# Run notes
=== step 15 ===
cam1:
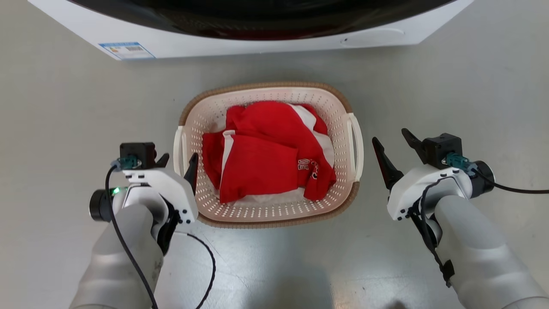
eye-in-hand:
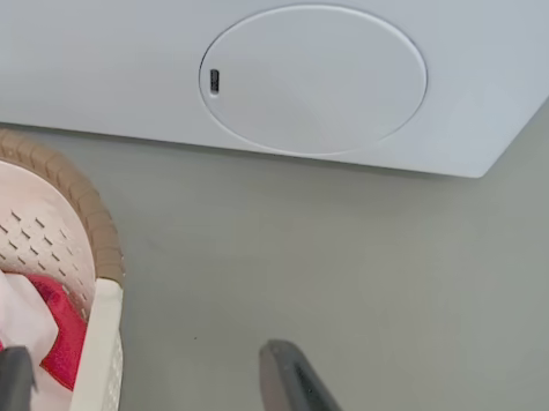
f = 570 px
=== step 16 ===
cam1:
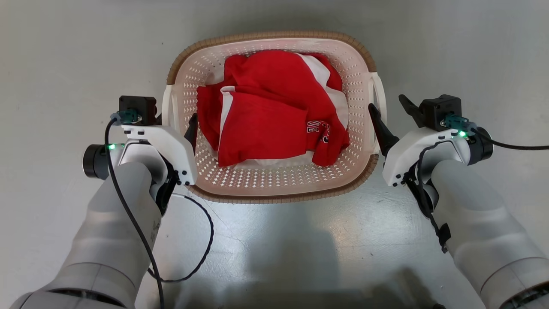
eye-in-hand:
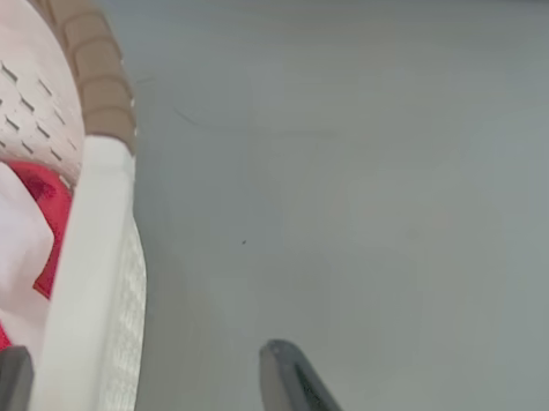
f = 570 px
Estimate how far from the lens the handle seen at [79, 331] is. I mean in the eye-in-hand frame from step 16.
3.4 inches
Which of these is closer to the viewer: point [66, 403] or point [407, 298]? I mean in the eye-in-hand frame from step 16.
Point [66, 403]
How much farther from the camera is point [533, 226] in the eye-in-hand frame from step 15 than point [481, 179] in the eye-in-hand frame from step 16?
4.7 inches
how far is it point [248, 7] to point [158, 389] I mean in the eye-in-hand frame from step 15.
8.3 inches
